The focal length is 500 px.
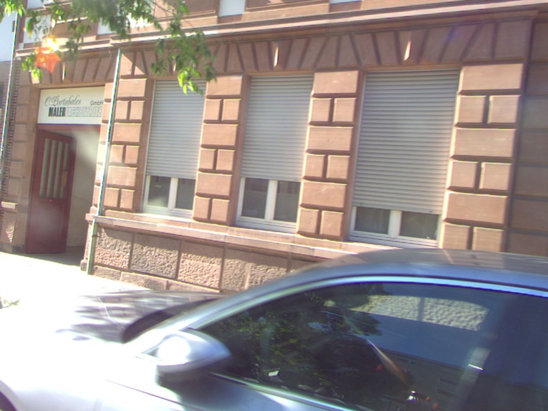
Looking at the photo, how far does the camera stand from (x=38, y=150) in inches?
402

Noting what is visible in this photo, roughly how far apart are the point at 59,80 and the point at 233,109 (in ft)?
13.8

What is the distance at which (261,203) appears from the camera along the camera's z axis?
8088 mm

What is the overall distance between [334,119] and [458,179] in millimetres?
1787

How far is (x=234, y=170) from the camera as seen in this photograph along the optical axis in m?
7.73

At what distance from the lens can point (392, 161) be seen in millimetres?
6923

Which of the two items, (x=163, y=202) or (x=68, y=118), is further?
(x=68, y=118)

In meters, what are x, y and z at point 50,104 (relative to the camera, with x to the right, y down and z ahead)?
(-4.68, -2.05, 10.01)

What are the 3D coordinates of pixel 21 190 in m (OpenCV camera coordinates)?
(-5.31, -0.30, 9.96)

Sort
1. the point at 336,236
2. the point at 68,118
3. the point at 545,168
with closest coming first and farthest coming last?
1. the point at 545,168
2. the point at 336,236
3. the point at 68,118

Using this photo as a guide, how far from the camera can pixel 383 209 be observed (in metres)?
6.92

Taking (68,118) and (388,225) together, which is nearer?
(388,225)

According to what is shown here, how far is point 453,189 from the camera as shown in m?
6.43

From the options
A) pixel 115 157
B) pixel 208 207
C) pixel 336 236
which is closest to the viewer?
pixel 336 236

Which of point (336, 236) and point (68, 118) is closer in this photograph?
point (336, 236)

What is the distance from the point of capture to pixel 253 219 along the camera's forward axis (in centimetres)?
813

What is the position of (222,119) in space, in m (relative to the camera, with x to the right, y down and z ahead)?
(-0.82, -1.30, 7.83)

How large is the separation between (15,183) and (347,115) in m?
7.14

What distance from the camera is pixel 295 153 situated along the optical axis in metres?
7.48

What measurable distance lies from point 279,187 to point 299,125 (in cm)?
98

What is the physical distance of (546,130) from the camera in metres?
6.20

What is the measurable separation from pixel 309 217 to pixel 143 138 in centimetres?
334

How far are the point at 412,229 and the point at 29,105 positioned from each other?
26.1 ft
